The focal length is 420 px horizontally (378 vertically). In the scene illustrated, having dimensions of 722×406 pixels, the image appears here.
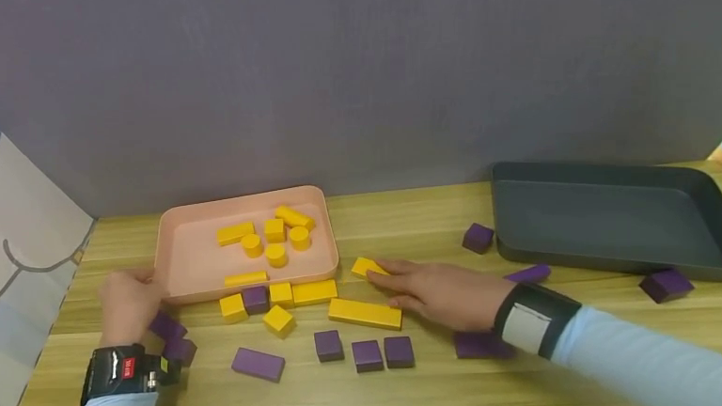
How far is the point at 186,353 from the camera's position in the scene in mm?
502

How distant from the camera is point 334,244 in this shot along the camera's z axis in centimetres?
63.1

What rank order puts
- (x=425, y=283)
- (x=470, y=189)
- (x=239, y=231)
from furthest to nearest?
(x=470, y=189) > (x=239, y=231) > (x=425, y=283)

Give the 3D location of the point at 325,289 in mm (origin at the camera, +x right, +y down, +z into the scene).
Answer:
(-50, 131, 581)

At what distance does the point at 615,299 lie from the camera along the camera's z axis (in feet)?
1.924

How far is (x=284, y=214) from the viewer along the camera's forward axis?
656 mm

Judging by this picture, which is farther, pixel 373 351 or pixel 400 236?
pixel 400 236

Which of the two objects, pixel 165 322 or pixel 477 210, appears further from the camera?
pixel 477 210

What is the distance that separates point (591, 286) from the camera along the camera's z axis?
0.590 meters

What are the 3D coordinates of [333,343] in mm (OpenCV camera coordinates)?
(-35, 189, 521)

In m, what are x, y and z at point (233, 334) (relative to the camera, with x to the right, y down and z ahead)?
(-0.167, 0.192, 0.539)

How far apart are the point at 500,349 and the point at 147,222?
1.839ft

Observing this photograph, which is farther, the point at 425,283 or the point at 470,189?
the point at 470,189

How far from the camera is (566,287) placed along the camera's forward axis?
59.2 centimetres

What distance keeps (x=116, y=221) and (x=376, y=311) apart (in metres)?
0.473

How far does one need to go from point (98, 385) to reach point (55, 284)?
27.2cm

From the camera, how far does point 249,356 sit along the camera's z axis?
51.1 cm

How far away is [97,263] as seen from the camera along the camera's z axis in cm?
62.5

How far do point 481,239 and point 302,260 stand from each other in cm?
25.0

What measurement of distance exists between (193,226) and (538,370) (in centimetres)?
50.8

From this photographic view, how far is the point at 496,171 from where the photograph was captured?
70.2 centimetres

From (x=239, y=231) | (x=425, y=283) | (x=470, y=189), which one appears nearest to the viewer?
(x=425, y=283)

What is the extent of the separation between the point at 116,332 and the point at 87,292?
221 millimetres
